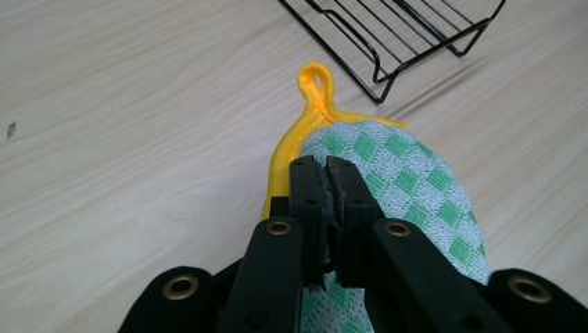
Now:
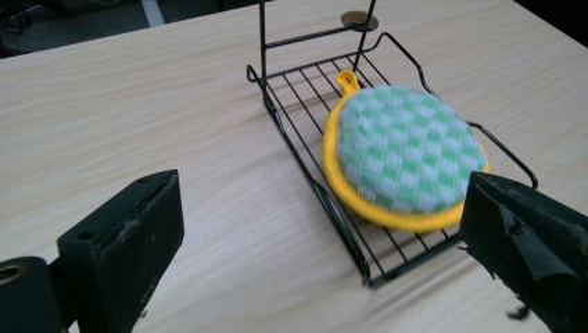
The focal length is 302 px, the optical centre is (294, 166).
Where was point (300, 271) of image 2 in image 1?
hidden
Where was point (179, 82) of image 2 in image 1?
out of view
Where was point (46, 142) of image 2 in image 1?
[68, 30]
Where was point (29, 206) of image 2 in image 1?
[72, 79]
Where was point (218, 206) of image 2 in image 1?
[238, 62]
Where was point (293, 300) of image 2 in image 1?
hidden
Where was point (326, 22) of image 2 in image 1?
out of view
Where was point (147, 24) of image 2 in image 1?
out of view
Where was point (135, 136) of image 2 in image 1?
[149, 18]
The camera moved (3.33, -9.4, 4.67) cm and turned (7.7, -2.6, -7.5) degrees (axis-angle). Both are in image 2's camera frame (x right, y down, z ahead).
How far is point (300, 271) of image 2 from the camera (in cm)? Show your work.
Same point in image 1: hidden, so can't triangulate
Depth ≈ 21.8 cm
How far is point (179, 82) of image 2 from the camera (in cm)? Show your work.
Same point in image 1: out of view, so can't triangulate
Depth ≈ 31.0 cm
